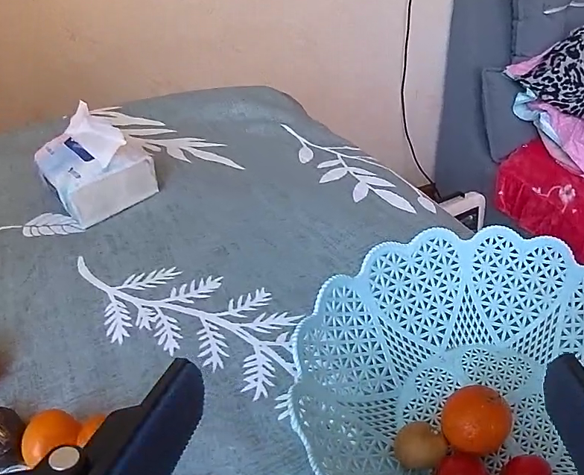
Camera-wise, pixel (91, 252) or the lattice fruit basket at (527, 293), which is closer? -> the lattice fruit basket at (527, 293)
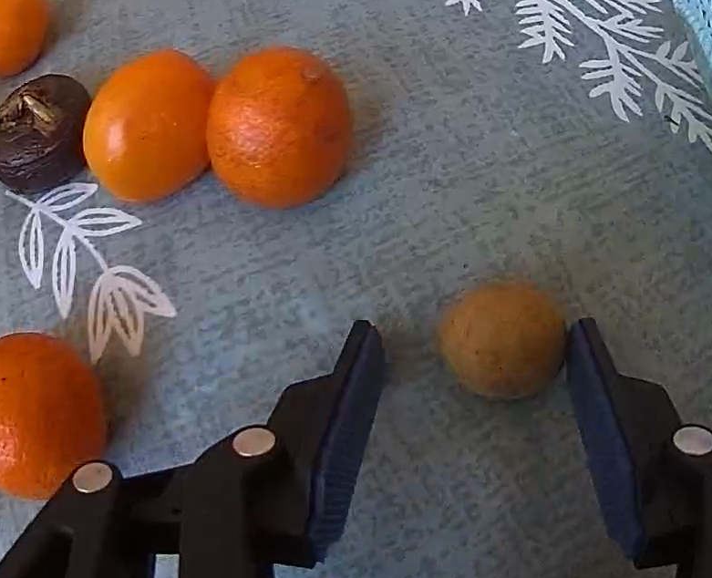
Camera-wise, the small brown fruit at (501, 338) or the bench at (479, 99), which is closer? -> the small brown fruit
